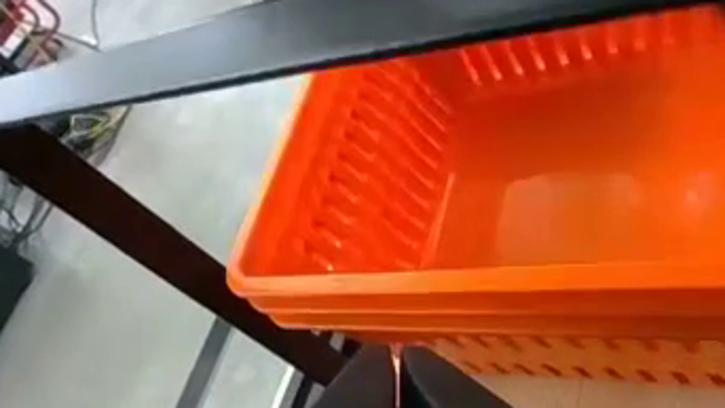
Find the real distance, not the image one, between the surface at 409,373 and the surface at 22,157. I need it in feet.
0.3

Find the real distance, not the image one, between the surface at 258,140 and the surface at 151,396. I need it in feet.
2.7

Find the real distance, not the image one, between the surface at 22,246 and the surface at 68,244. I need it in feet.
1.0

